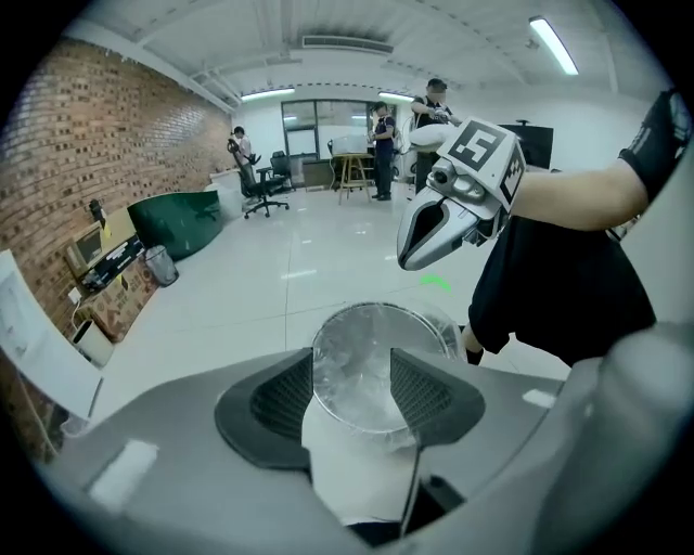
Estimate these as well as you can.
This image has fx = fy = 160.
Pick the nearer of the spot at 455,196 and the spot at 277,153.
spot at 455,196

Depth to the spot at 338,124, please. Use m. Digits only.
3.47

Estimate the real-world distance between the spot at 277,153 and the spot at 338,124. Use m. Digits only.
1.81

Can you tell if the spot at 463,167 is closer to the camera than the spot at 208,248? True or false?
true

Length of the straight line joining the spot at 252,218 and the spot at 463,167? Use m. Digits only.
2.54

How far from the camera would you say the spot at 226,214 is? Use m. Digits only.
2.03

